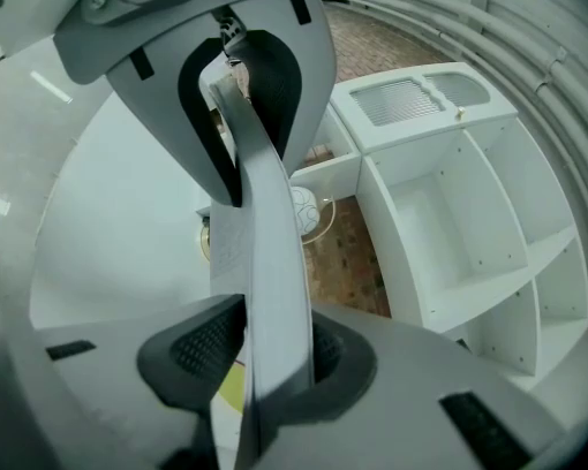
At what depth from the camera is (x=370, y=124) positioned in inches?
15.08

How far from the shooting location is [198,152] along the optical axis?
6.6 cm

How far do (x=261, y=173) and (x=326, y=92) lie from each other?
1.92 inches

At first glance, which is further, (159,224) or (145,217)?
(159,224)

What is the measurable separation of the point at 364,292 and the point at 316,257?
8.26 inches

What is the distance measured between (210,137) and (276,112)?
0.037 m

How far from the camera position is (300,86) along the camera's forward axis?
0.192ft

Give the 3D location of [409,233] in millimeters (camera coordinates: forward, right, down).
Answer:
(543, 383, 3)

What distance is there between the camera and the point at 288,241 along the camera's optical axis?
8.7 cm

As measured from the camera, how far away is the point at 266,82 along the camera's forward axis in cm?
7.2

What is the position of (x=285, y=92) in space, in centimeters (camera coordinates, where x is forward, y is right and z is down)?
(6.6, -0.2, -6.6)

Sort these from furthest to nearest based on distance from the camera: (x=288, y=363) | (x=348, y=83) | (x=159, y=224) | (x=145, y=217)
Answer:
1. (x=348, y=83)
2. (x=159, y=224)
3. (x=145, y=217)
4. (x=288, y=363)

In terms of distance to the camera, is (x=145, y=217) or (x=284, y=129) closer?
(x=284, y=129)

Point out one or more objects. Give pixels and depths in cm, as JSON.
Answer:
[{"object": "book", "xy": [272, 233], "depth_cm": 7.7}, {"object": "round patterned vase", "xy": [311, 209], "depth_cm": 41.0}, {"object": "brick wall", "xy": [357, 263], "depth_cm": 62.5}]

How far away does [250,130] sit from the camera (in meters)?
0.079

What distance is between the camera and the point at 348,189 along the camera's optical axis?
555 mm

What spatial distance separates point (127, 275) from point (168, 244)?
5.47 inches

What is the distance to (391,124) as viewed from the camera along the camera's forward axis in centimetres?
36.7
